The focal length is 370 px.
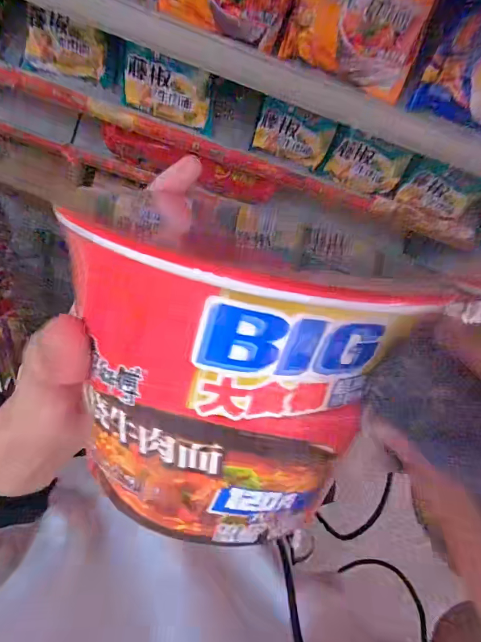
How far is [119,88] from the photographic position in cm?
64.2

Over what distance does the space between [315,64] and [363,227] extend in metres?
0.370

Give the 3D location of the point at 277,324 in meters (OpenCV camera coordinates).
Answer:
(0.009, 0.001, 0.092)

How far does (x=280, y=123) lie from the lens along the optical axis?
0.630 m

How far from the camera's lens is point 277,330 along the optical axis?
9.3 centimetres

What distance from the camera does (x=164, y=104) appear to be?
0.630m

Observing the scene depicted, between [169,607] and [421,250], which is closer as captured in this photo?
[169,607]

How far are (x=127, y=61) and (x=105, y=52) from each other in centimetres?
4.1

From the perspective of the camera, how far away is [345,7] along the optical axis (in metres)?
0.403

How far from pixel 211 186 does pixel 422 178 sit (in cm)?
38.3

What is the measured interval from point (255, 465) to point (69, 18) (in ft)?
2.425

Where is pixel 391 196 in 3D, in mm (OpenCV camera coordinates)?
(284, -235, 704)

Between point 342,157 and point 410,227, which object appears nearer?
point 342,157

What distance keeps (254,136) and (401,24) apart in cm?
28.8

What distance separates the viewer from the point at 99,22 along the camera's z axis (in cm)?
57.4

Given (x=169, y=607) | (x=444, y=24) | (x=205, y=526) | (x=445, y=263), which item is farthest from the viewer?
(x=445, y=263)

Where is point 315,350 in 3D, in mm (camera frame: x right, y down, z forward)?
(19, 8, 97)

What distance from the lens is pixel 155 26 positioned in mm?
559

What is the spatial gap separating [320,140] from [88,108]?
1.363 ft

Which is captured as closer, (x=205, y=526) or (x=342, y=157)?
(x=205, y=526)

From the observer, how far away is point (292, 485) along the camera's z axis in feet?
0.416

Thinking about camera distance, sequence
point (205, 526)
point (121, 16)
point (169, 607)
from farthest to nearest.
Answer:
point (121, 16), point (169, 607), point (205, 526)

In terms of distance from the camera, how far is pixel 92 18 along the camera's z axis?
1.891ft
